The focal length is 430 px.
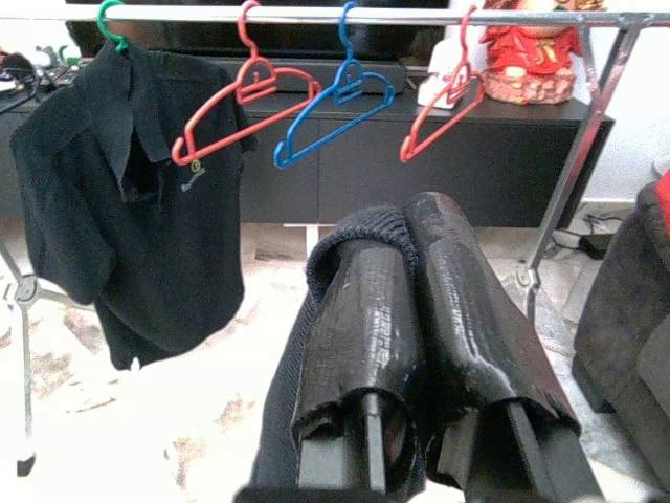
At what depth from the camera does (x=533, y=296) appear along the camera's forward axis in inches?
37.04

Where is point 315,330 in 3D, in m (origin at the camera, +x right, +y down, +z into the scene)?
(-0.003, 0.012, 0.063)

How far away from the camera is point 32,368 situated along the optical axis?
1096 millimetres

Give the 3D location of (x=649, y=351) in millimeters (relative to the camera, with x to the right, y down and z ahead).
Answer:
(610, 203, 826)

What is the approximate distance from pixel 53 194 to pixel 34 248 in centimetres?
11.6

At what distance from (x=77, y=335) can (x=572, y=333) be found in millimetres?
1413

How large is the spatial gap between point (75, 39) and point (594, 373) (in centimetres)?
162.5

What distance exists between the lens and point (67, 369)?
109.5 cm

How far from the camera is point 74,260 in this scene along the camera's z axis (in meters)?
0.668

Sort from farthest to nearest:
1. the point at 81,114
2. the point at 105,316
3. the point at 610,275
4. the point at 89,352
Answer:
the point at 89,352, the point at 610,275, the point at 105,316, the point at 81,114

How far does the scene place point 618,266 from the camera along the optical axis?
935mm

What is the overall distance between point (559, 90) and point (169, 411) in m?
1.343

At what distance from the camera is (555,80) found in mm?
1203

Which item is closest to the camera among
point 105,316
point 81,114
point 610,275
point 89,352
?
point 81,114

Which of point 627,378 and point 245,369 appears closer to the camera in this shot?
point 627,378

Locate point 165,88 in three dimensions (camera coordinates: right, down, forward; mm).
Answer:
(-275, -256, 685)

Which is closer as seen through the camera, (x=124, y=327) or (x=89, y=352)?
(x=124, y=327)

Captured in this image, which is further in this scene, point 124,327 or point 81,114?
point 124,327

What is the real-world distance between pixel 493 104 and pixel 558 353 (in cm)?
71.8

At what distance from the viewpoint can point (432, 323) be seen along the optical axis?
6.2cm

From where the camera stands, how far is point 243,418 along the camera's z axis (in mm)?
991

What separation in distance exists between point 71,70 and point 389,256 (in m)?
1.558

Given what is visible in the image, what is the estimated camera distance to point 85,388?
3.441ft
